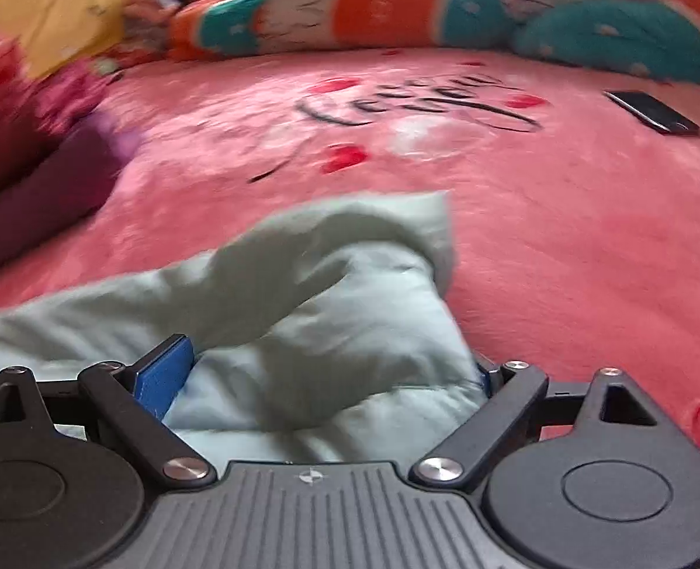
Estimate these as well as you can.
Question: Give the depth of point [675, 320] relative to the camera. Give it in mm.
Answer: About 155 mm from the camera.

Question: Which of these is closer to the viewer: point [607, 18] or point [632, 252]?
Answer: Point [632, 252] is nearer.

Question: Guess how far point [165, 76] is from the lens. Give it in mm.
Answer: 838 mm, roughly.

